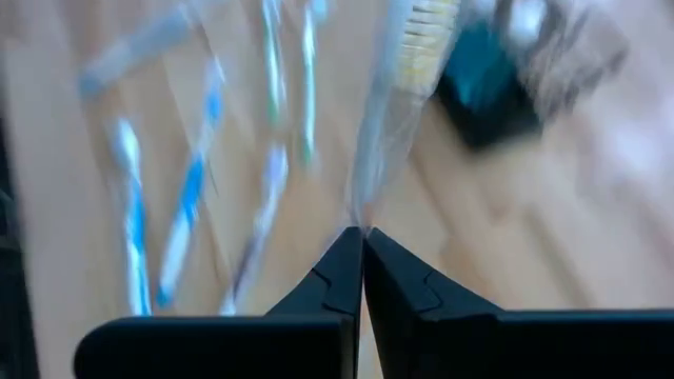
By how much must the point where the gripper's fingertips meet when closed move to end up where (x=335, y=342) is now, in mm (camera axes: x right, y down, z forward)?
(-11, -3, -75)

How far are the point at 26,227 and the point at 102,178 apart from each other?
2.67 inches

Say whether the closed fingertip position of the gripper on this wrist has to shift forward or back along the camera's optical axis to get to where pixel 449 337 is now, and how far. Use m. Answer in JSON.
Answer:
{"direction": "back", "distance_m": 0.059}

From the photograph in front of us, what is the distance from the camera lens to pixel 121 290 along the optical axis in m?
0.269

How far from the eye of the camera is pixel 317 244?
294 millimetres

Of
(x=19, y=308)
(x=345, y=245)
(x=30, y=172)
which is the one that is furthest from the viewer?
(x=30, y=172)

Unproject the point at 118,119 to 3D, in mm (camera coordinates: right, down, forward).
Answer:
(-199, -61, 312)

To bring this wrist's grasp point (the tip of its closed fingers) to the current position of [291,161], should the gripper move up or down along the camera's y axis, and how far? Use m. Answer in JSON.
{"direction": "up", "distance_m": 0.041}

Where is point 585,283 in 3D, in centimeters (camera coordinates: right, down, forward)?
(21.8, 8.5, 29.6)

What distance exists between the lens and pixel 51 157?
0.298 metres

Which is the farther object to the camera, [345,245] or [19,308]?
[19,308]

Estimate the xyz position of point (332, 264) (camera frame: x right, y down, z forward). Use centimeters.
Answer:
(-0.1, 1.8, 7.8)

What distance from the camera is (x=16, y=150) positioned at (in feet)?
0.978

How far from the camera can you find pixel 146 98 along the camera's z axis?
1.051 feet

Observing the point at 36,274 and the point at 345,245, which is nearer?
the point at 345,245

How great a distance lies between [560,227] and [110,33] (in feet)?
1.558

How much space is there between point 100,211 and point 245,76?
17.5cm

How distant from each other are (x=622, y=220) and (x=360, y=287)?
1.183 ft

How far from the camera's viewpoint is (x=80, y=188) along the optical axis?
0.952 ft

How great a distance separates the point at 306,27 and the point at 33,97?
26.8 cm

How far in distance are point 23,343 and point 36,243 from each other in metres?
0.075

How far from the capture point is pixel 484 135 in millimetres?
314

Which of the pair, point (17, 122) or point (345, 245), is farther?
point (17, 122)

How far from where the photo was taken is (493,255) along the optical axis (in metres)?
0.303

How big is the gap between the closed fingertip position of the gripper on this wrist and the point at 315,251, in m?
0.189

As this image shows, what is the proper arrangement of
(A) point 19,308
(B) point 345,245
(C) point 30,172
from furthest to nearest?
(C) point 30,172 > (A) point 19,308 > (B) point 345,245

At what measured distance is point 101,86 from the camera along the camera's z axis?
322mm
